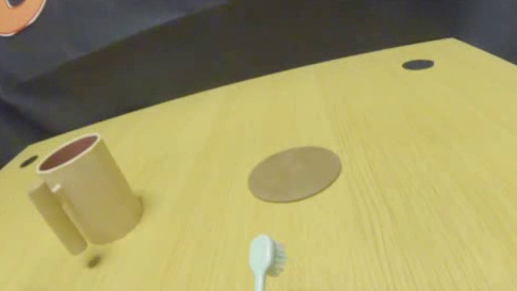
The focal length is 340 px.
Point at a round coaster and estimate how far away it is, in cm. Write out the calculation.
Pixel: (293, 174)
Endpoints: (248, 186), (340, 163)
Span in pixels = √((340 − 248)² + (186 − 163)²) = 95 px
Real span ≈ 9.5 cm
Depth = focal length × real span / span in pixels = 340 × 9.5 / 95 = 34.0 cm
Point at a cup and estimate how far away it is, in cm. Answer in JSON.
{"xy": [91, 189], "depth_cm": 28.1}
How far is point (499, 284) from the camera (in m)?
0.158
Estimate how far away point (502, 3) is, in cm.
47.5
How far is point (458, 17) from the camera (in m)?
0.528
